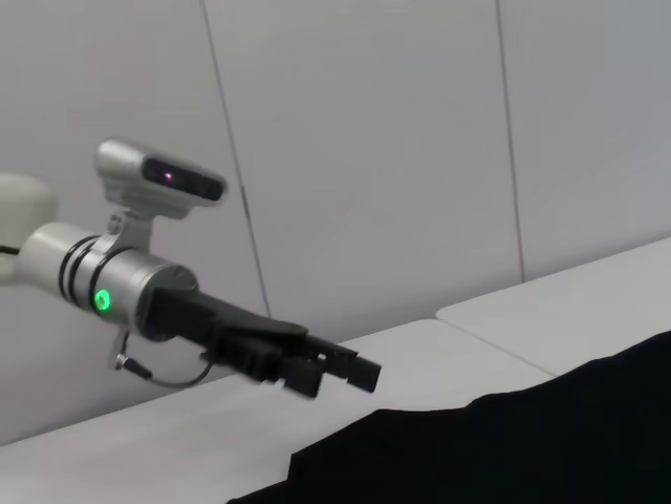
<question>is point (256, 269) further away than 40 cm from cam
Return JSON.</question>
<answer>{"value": true}</answer>
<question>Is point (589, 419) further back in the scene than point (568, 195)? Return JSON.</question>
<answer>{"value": false}</answer>
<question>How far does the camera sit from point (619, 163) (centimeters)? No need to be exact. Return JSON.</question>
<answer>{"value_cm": 99}</answer>
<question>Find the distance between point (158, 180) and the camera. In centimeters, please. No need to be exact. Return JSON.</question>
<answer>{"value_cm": 48}</answer>
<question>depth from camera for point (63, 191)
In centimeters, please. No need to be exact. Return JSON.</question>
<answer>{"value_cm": 76}</answer>
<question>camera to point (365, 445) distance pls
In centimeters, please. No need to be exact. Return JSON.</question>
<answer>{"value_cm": 58}</answer>
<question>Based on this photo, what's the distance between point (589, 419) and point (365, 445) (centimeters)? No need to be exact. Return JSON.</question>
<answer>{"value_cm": 20}</answer>
